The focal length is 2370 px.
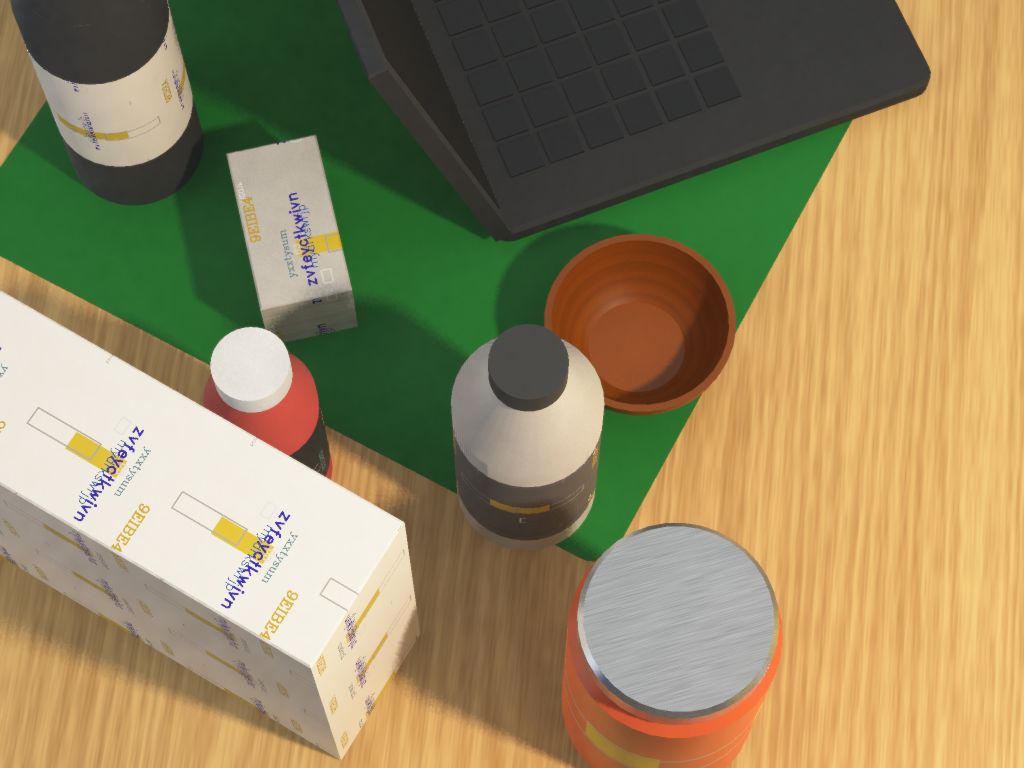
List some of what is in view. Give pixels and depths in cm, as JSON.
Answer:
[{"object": "bowl", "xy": [645, 320], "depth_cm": 103.4}, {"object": "box", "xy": [292, 239], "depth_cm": 100.5}]

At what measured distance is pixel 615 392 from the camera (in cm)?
101.9

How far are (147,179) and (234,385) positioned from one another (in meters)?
0.177

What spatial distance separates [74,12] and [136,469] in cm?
18.8

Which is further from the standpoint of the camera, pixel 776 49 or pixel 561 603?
pixel 776 49

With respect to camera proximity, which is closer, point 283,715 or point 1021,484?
point 283,715

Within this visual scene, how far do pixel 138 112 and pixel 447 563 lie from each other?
22.8 cm

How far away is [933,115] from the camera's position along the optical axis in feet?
3.524

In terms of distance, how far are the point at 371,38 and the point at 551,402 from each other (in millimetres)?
150

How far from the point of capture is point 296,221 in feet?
3.308

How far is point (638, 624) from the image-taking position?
851mm

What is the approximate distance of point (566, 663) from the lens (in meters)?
0.897

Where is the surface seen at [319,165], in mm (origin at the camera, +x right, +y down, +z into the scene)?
(-83, -94, 1018)

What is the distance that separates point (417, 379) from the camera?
1.028 meters

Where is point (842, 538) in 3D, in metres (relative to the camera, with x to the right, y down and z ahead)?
(0.140, 0.066, 1.004)

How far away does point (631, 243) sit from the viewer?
3.337 ft

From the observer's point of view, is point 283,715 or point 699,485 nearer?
point 283,715

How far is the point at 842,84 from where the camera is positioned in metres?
1.065
